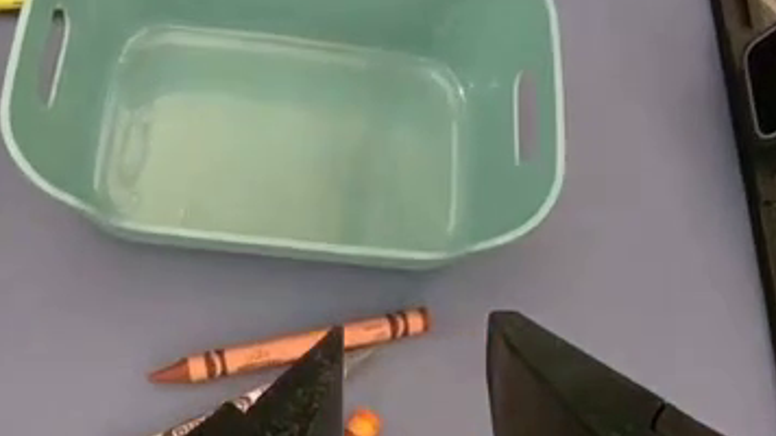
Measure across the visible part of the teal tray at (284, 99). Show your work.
Physical span ≈ 15.6 cm
Opposite edges: (11, 47), (563, 116)
Span in pixels = √((563 − 11)² + (116 − 47)²) = 556 px
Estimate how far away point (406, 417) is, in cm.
23.2
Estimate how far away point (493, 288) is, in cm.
25.1
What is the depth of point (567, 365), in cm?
8.3
